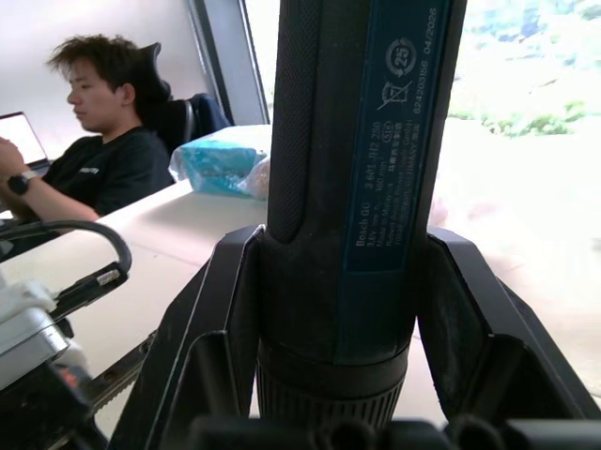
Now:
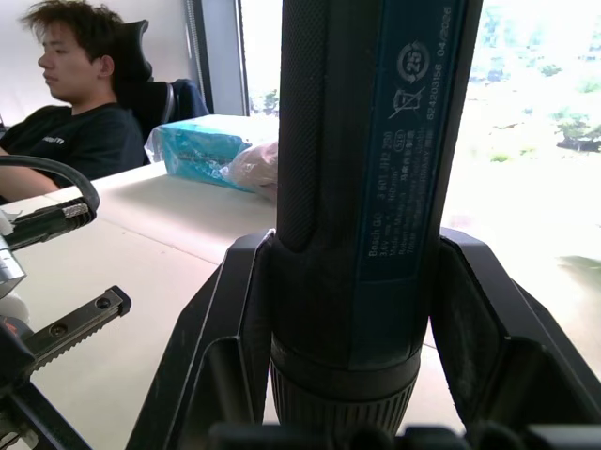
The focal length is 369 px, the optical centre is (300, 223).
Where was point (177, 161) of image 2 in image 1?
[199, 179]
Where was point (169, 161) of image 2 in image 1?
[193, 179]
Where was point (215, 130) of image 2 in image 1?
[231, 145]
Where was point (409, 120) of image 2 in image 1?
on the gripper
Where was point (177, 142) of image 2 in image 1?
[198, 161]
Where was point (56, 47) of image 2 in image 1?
[81, 83]
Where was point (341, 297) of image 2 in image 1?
moved
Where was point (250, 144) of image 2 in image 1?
[264, 155]
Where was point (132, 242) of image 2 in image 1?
[164, 264]
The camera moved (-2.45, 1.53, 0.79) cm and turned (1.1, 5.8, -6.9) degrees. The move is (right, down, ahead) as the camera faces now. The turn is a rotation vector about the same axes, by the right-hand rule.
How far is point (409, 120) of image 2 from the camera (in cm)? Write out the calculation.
In image 1: it moves with the camera, so can't triangulate
Estimated depth ~ 6.1 cm
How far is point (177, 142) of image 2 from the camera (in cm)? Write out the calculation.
In image 1: (198, 161)
Lens distortion: small
Without the rotation = (198, 161) rotated by (-1.1, -5.8, 6.9) degrees = (165, 152)
Shift in x = 165 - 177 = -12 px
Pixels from centre = 165 - 300 = -135 px
Depth = (focal length * move right - pixels from centre * move ahead) / shift = (369 * (-2.45) - (-135) * 0.79) / (-12) = (-904.05 - (-106.65)) / (-12) = -797.4 / (-12) = 66.5 cm
